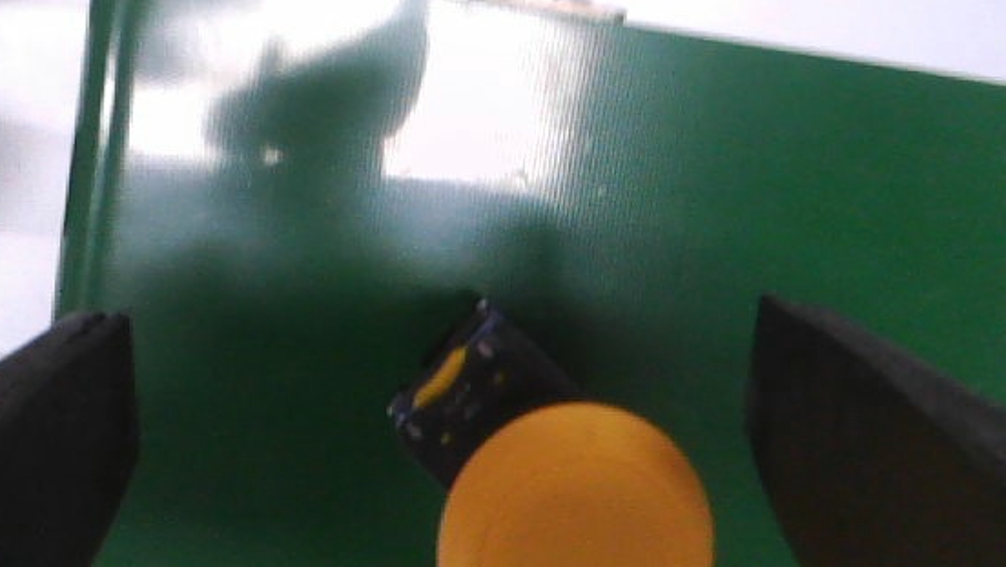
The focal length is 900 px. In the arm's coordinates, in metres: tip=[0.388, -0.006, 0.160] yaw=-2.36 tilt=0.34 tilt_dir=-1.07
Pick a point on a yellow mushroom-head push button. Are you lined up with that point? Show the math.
Yellow mushroom-head push button: pixel (569, 520)
Spot straight below the gripper: (395, 307)
Gap right in the picture ≈ 0.015 m
Gap up in the picture ≈ -0.009 m
Picture right, in the arm's axes = (cos(yaw), sin(yaw)) = (cos(-2.36), sin(-2.36)) = (-0.710, -0.704)
Picture up, in the arm's axes = (-sin(yaw), cos(yaw)) = (0.704, -0.710)
Move = gap right × picture right + gap up × picture up = 0.015 × (-0.710, -0.704) + (-0.009) × (0.704, -0.710) = (-0.017, -0.004) m
Goal = tip + move = (0.388, -0.006) + (-0.017, -0.004) = (0.371, -0.010) m
Length of the move = √((-0.017)² + (-0.004)²) = 0.017 m
Lined up (within 0.02 m)? 0.017 < 0.02, so yes
